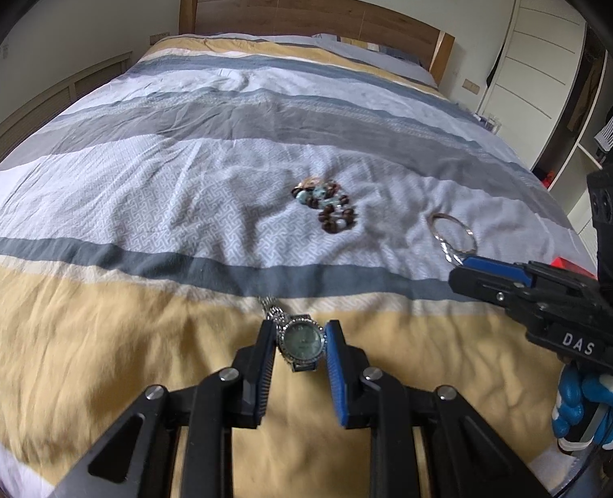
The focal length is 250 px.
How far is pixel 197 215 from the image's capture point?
0.187 metres

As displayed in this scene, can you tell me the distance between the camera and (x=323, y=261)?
0.181 metres

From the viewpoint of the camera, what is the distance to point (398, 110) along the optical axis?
20.70 inches

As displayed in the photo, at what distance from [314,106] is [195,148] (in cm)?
26.3

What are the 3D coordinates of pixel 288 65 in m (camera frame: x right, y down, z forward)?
(-0.064, -0.690, 0.744)

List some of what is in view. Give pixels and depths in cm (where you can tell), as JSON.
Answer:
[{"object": "wooden headboard", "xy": [305, 18]}, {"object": "silver watch", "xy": [302, 343], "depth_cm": 11.2}, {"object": "metal strap", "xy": [271, 308], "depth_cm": 15.5}]

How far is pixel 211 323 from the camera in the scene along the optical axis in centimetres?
13.5

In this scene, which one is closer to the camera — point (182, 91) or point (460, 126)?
point (182, 91)

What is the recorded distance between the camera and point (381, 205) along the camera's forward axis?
0.245 meters

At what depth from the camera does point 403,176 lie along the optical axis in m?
0.300

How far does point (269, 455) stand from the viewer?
0.095 meters

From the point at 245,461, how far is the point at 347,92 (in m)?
0.714

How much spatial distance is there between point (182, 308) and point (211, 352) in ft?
0.107

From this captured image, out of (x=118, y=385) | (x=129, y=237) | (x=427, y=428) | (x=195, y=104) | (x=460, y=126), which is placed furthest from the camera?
(x=460, y=126)

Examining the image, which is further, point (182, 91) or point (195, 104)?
point (182, 91)

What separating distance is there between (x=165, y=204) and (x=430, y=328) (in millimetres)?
237

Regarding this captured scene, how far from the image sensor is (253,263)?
174 mm

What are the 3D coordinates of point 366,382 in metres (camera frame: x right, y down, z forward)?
(0.020, 0.044, 0.073)
